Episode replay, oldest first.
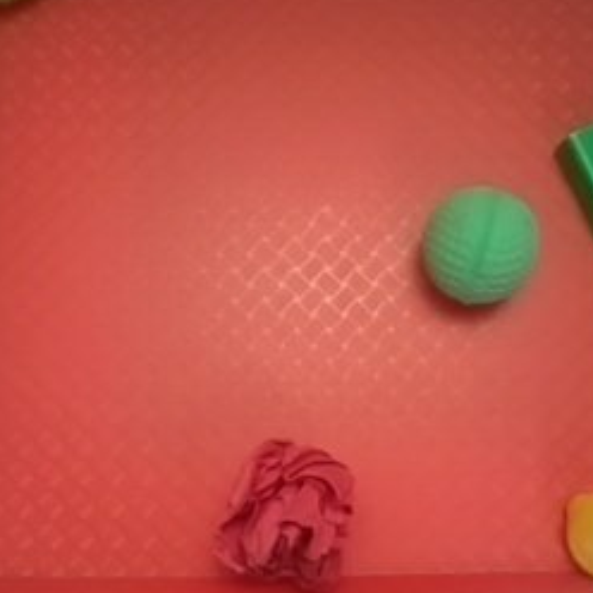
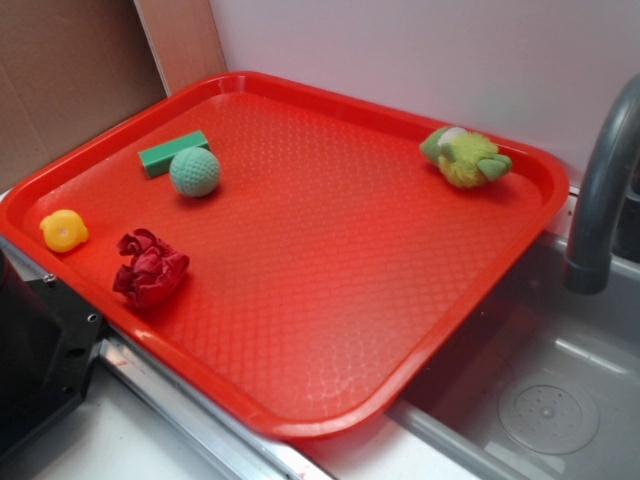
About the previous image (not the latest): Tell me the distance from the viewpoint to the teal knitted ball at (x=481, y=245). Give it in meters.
~0.282 m

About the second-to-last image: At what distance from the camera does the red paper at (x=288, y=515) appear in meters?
~0.276 m

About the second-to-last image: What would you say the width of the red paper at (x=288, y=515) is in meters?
~0.042 m

